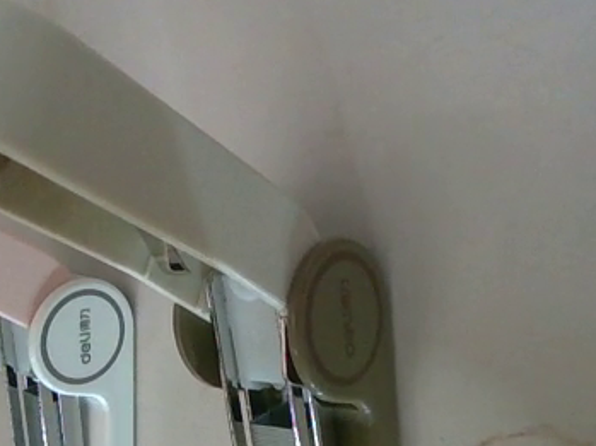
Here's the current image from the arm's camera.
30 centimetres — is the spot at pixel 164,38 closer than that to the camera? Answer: Yep
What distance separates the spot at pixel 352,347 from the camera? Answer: Approximately 10.7 centimetres
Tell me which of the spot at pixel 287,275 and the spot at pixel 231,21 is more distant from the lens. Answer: The spot at pixel 231,21
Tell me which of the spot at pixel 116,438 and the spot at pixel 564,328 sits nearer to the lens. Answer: The spot at pixel 564,328
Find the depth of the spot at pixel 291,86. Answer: Approximately 12.7 centimetres
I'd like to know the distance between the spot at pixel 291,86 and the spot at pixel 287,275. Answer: Approximately 4.3 centimetres
